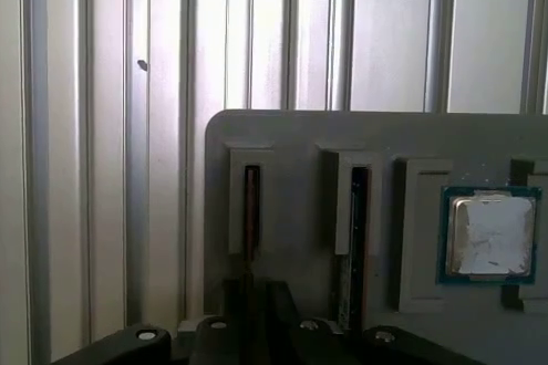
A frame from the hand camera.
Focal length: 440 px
### The square silver processor is how far from the camera (cm)?
Around 15.8 cm

### For a 6 cm opening, is the square silver processor narrow enough?
Yes

